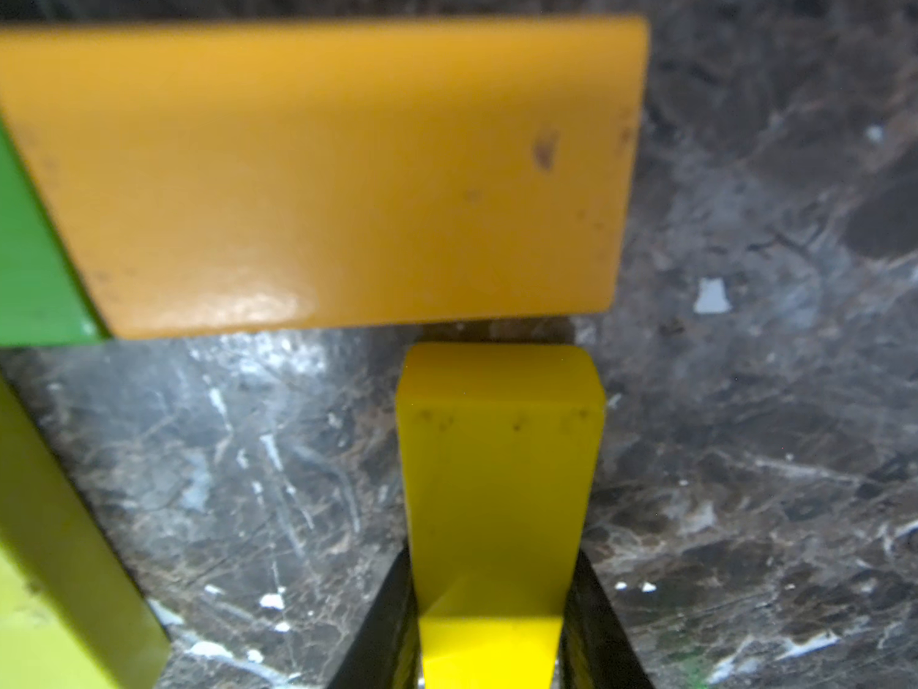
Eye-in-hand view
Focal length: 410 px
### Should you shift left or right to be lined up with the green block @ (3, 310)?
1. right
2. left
2

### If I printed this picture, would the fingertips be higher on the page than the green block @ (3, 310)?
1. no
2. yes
1

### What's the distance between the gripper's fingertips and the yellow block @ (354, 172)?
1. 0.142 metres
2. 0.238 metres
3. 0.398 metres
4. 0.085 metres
4

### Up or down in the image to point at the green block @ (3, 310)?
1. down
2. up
2

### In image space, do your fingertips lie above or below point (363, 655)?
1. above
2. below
1

